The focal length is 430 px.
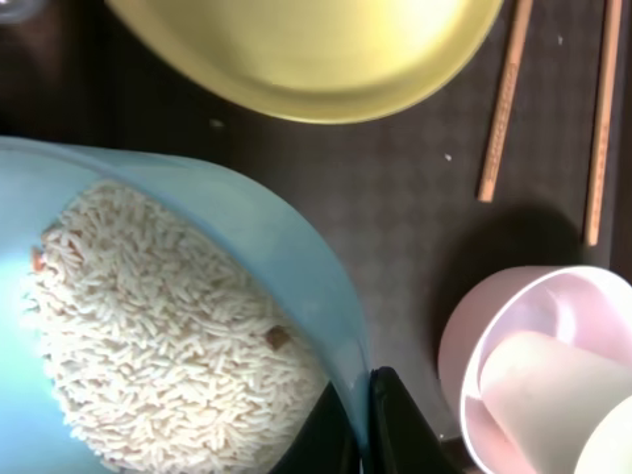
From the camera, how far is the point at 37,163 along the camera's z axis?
103 millimetres

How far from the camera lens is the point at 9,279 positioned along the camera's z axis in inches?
4.56

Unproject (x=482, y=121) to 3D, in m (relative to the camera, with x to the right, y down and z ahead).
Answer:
(0.089, -0.061, 0.220)

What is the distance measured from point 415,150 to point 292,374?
0.14m

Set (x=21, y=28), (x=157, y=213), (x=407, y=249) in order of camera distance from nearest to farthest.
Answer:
1. (x=157, y=213)
2. (x=21, y=28)
3. (x=407, y=249)

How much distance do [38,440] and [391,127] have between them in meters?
0.18

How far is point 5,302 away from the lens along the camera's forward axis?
116 mm

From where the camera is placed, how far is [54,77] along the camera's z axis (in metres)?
0.18

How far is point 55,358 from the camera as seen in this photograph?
0.12 m

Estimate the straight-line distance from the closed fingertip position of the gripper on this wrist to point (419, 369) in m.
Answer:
0.16

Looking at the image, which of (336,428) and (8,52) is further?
(8,52)

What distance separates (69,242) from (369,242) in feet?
0.45

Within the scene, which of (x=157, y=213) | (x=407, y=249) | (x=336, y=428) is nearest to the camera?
(x=336, y=428)

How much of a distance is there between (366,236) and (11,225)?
14.6 cm

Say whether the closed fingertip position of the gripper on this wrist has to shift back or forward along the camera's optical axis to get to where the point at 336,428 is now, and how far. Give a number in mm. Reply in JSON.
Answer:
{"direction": "back", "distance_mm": 30}

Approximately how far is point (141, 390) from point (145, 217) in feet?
0.15

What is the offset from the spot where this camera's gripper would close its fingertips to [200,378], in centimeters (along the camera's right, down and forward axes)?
(-3.8, 0.2, 1.7)

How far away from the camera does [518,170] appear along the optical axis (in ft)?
0.75

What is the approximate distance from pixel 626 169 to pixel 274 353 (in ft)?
0.82

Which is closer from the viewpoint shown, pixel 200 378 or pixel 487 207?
pixel 200 378

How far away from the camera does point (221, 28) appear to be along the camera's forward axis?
0.605 feet

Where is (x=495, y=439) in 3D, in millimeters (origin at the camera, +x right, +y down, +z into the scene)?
(96, 109, 219)

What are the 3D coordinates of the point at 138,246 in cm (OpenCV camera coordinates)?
(-4.3, 0.2, 11.1)

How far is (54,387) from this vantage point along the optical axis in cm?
12.1

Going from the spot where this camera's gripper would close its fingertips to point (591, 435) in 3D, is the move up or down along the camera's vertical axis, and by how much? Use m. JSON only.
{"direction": "down", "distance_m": 0.045}

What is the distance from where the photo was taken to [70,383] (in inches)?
4.69

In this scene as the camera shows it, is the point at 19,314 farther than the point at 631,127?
No
